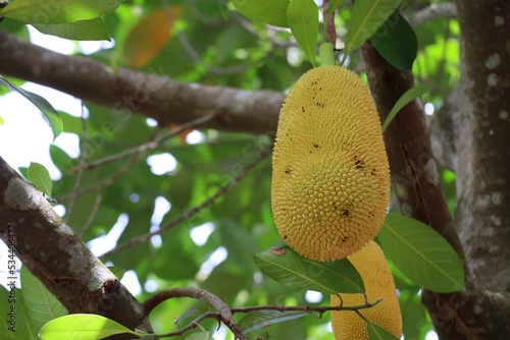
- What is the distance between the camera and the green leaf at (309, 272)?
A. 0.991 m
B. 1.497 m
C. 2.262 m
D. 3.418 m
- B
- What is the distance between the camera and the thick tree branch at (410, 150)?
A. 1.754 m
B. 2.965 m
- A
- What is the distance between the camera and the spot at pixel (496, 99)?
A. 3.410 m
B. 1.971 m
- B
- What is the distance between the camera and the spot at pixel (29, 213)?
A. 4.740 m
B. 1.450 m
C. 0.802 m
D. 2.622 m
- B
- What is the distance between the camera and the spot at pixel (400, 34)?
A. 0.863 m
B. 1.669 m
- B
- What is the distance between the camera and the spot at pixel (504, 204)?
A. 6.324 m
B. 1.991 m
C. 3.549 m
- B
